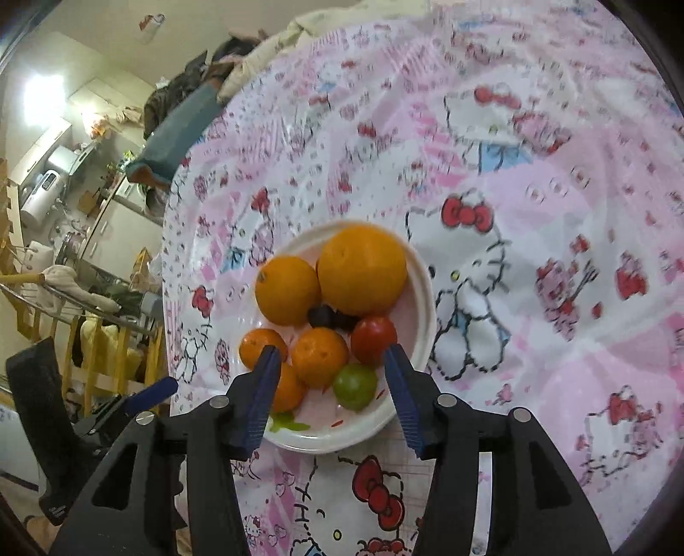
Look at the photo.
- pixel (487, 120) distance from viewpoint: 185 millimetres
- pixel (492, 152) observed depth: 175 millimetres
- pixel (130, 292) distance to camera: 1786 millimetres
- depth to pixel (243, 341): 227 millimetres
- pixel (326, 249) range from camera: 185 millimetres
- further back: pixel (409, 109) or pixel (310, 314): Pixel (409, 109)
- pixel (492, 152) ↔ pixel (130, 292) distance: 2470 millimetres
